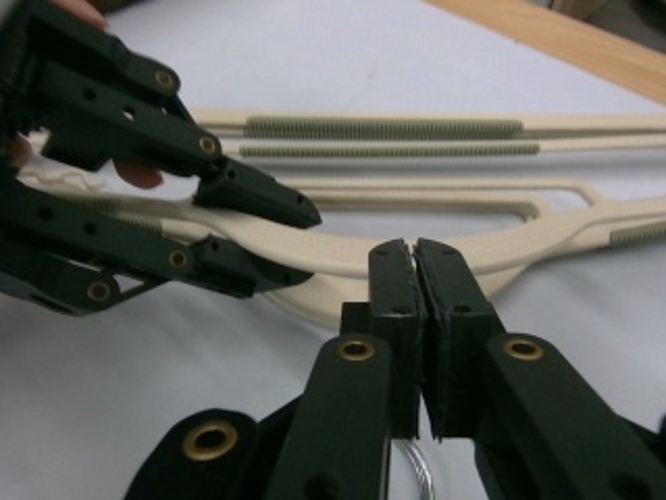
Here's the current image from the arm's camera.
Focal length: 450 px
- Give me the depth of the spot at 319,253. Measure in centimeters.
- Looks like 12.4 centimeters.
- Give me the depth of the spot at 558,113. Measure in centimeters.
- Looks like 25.4 centimeters.
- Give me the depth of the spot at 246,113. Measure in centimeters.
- Looks like 25.3 centimeters.
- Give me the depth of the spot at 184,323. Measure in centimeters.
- Looks like 19.1 centimeters.
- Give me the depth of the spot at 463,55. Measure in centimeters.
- Looks like 29.3 centimeters.
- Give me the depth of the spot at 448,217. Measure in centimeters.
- Looks like 21.5 centimeters.
